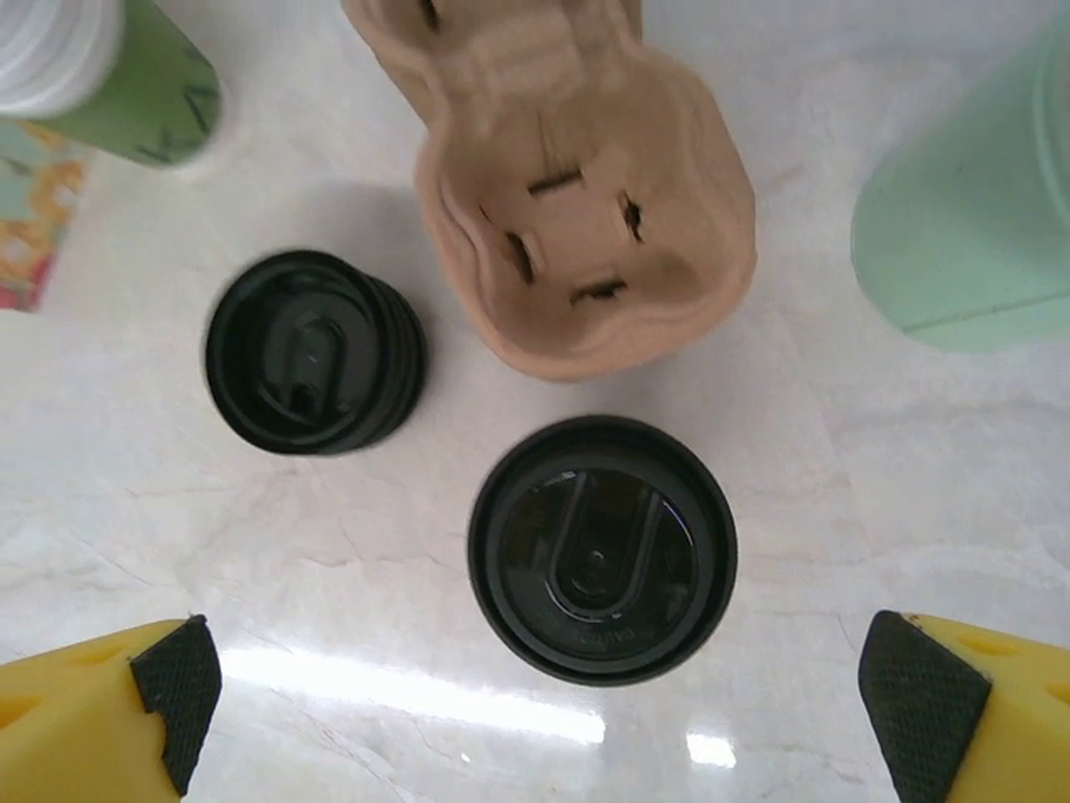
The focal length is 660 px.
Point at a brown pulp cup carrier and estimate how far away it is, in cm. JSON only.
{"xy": [585, 191], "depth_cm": 26.2}
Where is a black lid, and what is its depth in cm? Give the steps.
Pixel: (604, 531)
Endpoints: (603, 417), (603, 685)
Span in the image = 685 - 417 = 268 px
True span ~ 8.6 cm
Distance = focal length * true span / span in the image = 660 * 8.6 / 268 = 21.2 cm
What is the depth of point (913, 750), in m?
0.082
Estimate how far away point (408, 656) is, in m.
0.339
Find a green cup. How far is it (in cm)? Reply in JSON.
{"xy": [960, 241], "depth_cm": 22.3}
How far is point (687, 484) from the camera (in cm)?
20.9
